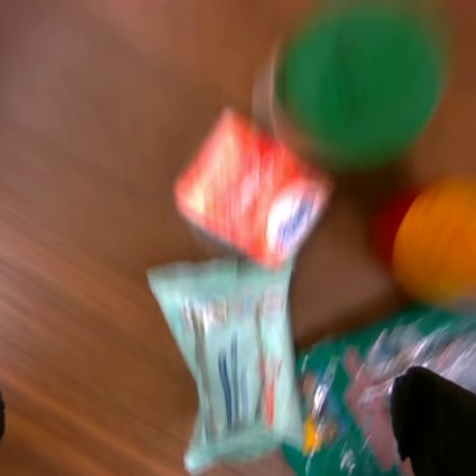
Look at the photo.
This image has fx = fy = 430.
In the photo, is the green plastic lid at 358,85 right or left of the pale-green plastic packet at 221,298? right
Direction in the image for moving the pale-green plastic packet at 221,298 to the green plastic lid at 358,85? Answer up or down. up
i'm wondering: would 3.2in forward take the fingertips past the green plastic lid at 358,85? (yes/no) no
